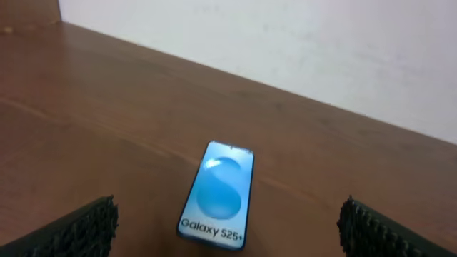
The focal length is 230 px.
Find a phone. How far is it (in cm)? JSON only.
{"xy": [219, 196], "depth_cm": 28.6}
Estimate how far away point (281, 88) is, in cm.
60.5
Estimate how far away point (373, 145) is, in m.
0.494
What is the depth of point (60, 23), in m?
0.608
